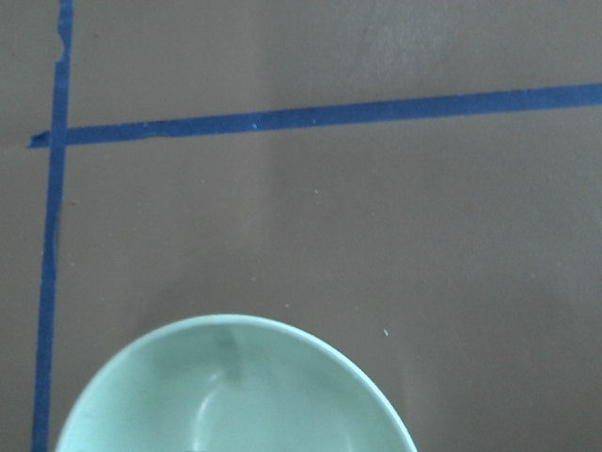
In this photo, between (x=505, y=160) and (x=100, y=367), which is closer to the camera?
(x=505, y=160)

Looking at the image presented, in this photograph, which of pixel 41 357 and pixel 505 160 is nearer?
pixel 505 160

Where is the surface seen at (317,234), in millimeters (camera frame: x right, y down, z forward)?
(7, 4, 207)

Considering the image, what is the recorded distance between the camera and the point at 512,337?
7.35 inches

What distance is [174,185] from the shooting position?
224 millimetres

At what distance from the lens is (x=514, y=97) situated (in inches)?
7.74

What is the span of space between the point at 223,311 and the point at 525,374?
138 mm

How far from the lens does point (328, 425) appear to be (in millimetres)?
190

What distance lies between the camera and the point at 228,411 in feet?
0.647

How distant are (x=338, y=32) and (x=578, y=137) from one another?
0.120m

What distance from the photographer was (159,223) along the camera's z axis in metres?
0.223

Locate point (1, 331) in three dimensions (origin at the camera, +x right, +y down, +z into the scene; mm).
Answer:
(-163, 58, 235)

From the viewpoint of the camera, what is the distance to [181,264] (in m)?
0.219

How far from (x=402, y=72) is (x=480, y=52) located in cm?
3.6

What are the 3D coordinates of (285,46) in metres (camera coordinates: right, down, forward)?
(-0.008, -0.090, 0.220)

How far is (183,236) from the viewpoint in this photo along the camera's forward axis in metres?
0.220

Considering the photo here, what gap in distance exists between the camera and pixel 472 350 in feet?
0.621

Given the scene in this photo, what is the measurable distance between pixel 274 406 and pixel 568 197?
15.9 centimetres

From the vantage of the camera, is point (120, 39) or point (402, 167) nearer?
point (402, 167)

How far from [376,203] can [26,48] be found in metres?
0.220
